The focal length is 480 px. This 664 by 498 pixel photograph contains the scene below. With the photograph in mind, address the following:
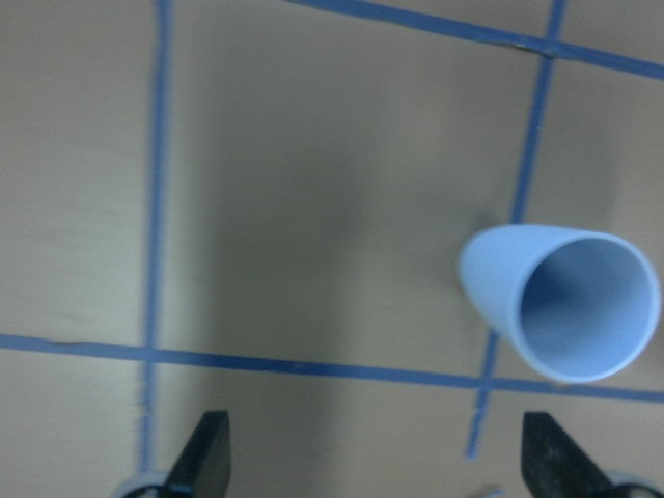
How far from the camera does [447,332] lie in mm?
348

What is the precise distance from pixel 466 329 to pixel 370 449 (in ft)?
0.376

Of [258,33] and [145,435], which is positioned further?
[145,435]

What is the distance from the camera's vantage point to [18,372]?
31.7cm

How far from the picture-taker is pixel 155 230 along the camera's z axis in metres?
0.310

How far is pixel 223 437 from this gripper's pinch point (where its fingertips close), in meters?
0.050

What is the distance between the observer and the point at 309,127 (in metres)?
0.309

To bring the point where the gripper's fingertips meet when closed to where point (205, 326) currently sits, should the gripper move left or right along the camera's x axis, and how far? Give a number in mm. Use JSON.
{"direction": "left", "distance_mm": 100}

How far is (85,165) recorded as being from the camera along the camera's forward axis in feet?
0.976

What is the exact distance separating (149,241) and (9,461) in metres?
0.184

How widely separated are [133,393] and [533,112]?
0.333 metres

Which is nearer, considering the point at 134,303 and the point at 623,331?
the point at 623,331

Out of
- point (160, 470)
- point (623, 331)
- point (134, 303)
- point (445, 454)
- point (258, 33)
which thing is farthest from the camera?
point (445, 454)

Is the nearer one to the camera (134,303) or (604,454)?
(134,303)

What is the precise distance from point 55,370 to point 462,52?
0.340m

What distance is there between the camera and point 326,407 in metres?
0.348

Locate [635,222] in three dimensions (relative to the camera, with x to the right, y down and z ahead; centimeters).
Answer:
(21.9, -2.1, 35.0)

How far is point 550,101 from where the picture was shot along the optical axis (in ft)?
1.065

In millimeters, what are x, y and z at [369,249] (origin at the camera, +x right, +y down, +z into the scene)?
(24, -1, 330)

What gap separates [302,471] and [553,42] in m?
0.347

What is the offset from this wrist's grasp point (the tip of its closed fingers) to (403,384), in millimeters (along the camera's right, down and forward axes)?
(37, 40, 192)

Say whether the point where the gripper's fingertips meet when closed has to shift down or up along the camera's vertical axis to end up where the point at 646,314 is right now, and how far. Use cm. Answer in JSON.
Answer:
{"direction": "up", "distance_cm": 2.3}

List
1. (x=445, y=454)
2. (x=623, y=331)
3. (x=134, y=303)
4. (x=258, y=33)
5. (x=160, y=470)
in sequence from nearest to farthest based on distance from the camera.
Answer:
1. (x=623, y=331)
2. (x=258, y=33)
3. (x=134, y=303)
4. (x=160, y=470)
5. (x=445, y=454)

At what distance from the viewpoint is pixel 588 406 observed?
0.374m

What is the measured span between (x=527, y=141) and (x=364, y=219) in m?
0.123

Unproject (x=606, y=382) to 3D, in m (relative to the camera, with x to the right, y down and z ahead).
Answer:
(0.210, 0.102, 0.372)

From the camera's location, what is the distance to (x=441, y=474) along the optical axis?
0.370m
